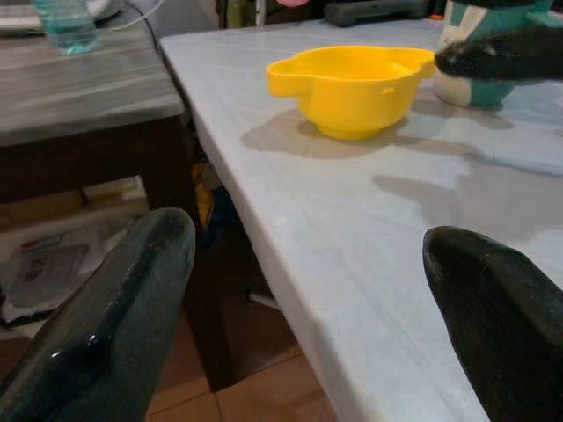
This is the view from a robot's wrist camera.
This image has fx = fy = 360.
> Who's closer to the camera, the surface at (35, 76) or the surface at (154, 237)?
The surface at (154, 237).
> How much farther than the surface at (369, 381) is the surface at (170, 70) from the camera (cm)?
38 cm.
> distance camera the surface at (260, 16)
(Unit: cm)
68 cm.
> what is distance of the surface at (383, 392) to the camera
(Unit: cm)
14 cm.
